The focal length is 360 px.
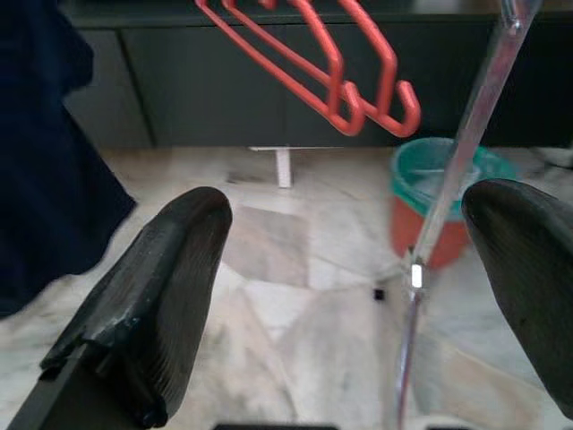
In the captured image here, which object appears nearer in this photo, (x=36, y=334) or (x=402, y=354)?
(x=402, y=354)

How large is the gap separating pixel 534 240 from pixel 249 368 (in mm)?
798

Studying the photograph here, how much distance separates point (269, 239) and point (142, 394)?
0.96 meters

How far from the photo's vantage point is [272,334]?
837 mm

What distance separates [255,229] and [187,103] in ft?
1.30

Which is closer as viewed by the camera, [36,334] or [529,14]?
[529,14]

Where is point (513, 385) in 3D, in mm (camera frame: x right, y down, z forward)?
(478, 371, 756)

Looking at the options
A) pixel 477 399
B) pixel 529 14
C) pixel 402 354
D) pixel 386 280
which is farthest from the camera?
pixel 386 280

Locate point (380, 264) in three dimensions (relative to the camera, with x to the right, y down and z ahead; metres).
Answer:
(0.249, 0.146, 0.964)

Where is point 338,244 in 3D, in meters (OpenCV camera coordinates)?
(0.146, 0.096, 1.017)

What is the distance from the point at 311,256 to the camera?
0.99m

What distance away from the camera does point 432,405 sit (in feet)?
2.38

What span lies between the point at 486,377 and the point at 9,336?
3.585ft

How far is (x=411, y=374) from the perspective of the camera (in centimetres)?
76.9

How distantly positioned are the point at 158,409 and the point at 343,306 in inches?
33.02

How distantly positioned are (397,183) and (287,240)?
360 millimetres

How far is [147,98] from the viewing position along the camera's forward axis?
0.90 metres

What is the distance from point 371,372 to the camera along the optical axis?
30.40 inches

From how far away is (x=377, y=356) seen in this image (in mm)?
796

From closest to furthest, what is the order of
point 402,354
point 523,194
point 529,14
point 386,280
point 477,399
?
point 523,194 < point 529,14 < point 402,354 < point 477,399 < point 386,280

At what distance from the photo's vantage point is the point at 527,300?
0.260ft

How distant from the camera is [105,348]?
0.07 metres

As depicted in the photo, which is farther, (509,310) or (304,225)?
(304,225)
